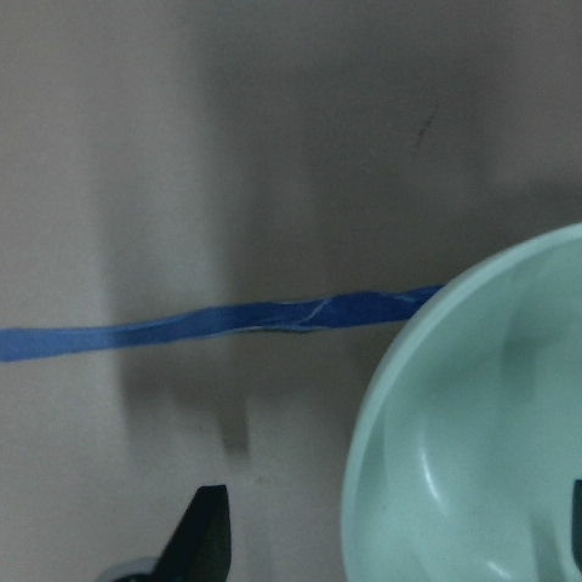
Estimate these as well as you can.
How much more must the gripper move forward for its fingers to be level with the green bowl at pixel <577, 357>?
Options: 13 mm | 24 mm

24 mm

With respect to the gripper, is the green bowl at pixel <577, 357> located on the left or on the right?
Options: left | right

right

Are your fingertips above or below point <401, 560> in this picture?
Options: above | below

above

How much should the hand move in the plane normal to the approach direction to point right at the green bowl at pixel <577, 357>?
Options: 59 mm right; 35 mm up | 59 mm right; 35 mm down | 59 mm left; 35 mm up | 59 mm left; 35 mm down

59 mm right; 35 mm up

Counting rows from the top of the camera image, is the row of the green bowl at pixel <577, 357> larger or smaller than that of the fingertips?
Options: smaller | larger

smaller

